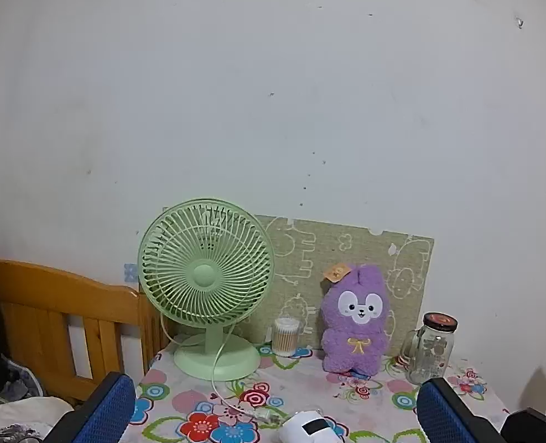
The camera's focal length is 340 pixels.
What depth does the camera see pixel column 253, row 143 at? I need it in m.
Answer: 0.694
Of pixel column 256, row 370 and pixel column 363, row 241, is the latter farther from the camera? (yes/no)
Answer: yes
Tell me the distance between the camera and pixel column 450, row 219. I need it in m.
Answer: 0.690
What's the distance to pixel column 136, row 53 from the camera position? I need it in m.
Answer: 0.680
